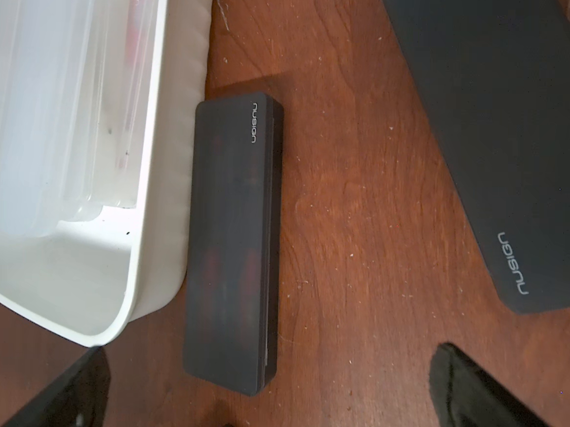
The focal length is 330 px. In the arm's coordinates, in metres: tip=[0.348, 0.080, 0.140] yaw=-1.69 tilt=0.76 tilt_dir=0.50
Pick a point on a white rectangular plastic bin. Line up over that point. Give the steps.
White rectangular plastic bin: at (86, 277)
Going straight down, the gripper lands at: (372, 290)
Offset right in the image ≈ -0.280 m
Offset up in the image ≈ -0.012 m (measured in the arm's xy plane; from this camera angle, the point appears above the landing spot)
Image right, in the arm's axes = (cos(yaw), sin(yaw)) = (cos(-1.69), sin(-1.69)) = (-0.119, -0.993)
Image up, in the arm's axes = (-sin(yaw), cos(yaw)) = (0.993, -0.119)
Move = offset right · image right + offset up · image up = -0.280 · (-0.119, -0.993) + (-0.012) · (0.993, -0.119) = (0.021, 0.279) m
Goal = tip + move = (0.348, 0.080) + (0.021, 0.279) = (0.369, 0.359) m
Length of the move = √(0.021² + 0.279²) = 0.280 m
Lined up to begin with (within 0.02 m)? 0.280 ≥ 0.02, so no
